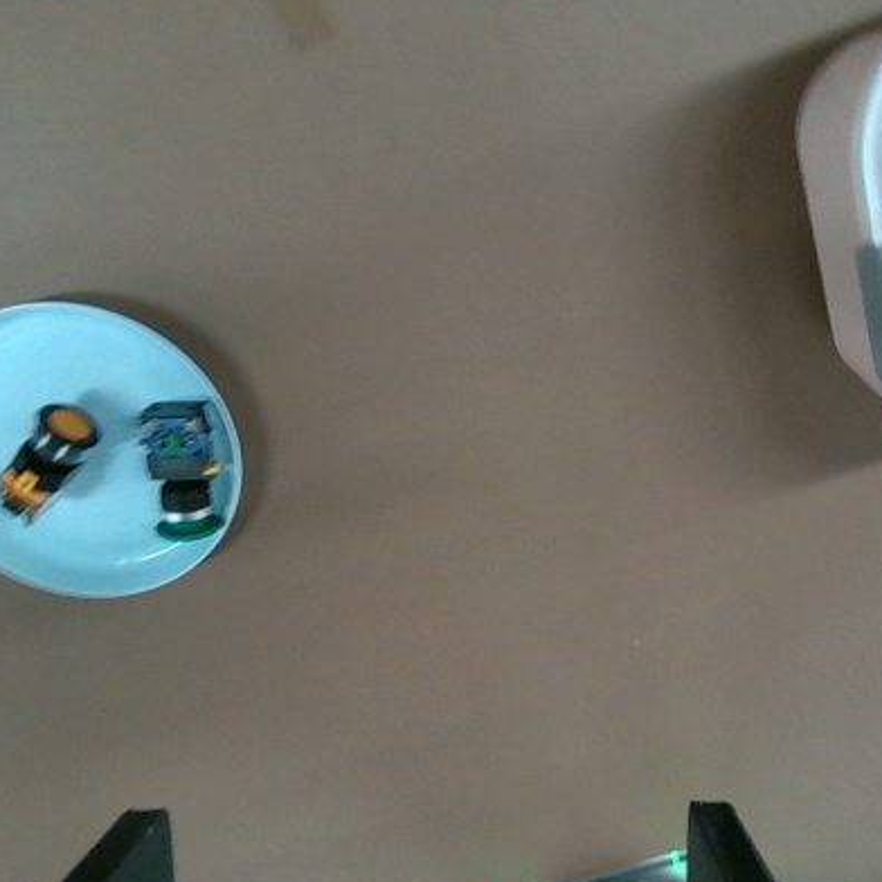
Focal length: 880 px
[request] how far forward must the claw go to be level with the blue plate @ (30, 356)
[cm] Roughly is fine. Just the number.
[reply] 34
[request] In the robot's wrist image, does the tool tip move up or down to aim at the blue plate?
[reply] up
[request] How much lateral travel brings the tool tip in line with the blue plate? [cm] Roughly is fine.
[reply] 25 left
